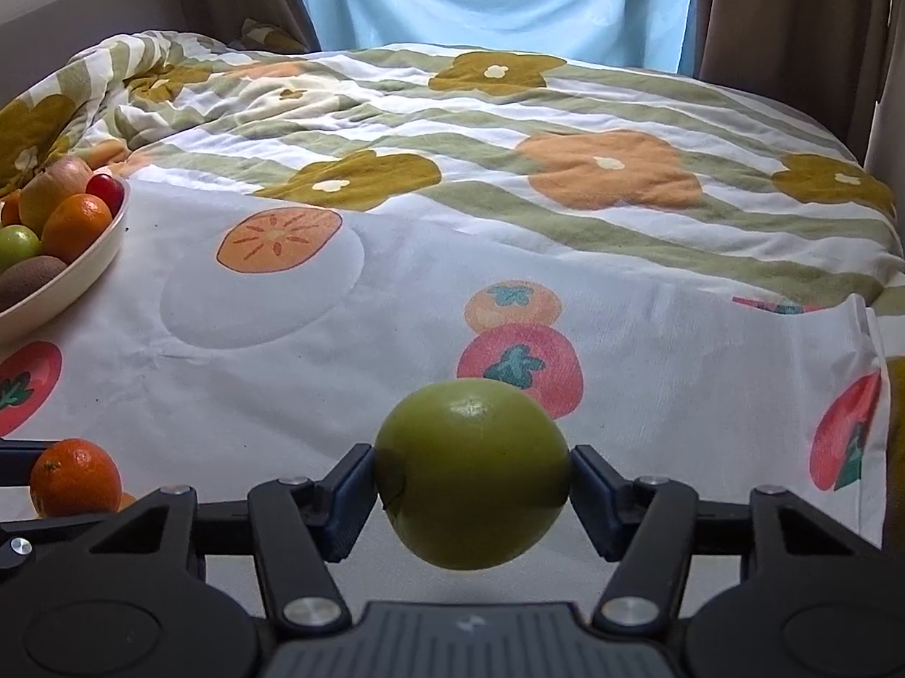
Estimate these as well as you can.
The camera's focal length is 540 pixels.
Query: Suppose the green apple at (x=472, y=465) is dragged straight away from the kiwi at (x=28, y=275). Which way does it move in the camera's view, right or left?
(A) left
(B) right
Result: B
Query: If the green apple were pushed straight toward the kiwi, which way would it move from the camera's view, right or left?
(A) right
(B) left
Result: B
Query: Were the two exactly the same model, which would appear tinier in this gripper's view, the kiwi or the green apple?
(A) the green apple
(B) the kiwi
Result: B
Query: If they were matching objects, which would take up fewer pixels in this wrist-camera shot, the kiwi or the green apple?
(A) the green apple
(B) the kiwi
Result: B
